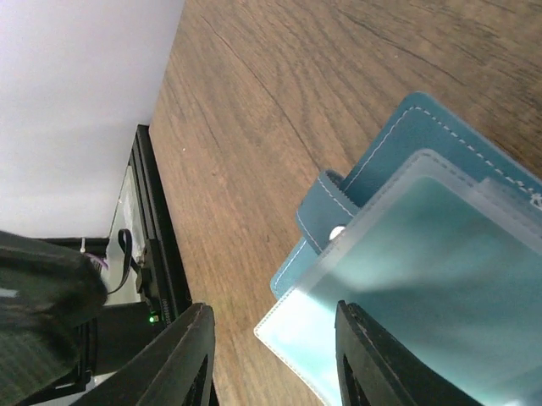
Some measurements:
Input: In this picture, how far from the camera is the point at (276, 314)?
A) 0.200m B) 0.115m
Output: B
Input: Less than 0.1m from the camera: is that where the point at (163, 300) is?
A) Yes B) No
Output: B
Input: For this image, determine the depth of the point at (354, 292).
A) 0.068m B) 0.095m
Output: B
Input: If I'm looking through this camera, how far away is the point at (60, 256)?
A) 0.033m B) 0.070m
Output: B
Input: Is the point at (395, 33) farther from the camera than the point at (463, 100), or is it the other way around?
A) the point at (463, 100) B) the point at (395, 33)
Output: B
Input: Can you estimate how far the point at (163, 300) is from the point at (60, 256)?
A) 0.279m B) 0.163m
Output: A
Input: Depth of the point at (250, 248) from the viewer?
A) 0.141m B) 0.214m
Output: B
